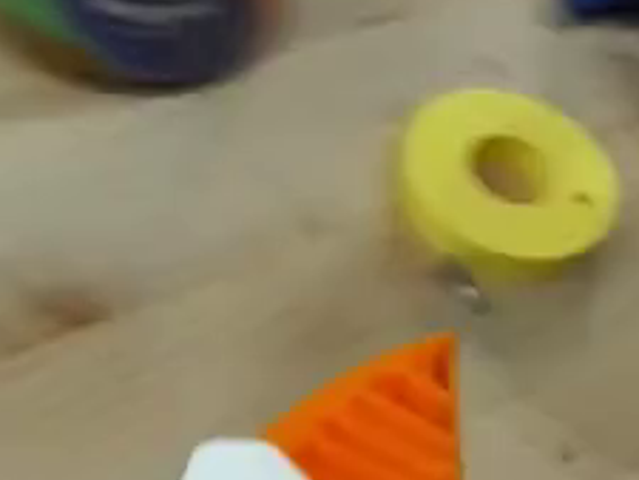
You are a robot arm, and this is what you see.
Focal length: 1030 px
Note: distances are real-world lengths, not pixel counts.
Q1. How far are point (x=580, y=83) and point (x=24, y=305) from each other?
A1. ~26.6 cm.

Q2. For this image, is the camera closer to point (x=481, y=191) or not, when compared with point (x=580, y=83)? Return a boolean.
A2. True

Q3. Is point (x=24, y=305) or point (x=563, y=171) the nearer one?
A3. Point (x=24, y=305).

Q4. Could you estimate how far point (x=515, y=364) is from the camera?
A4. ~37.4 cm.

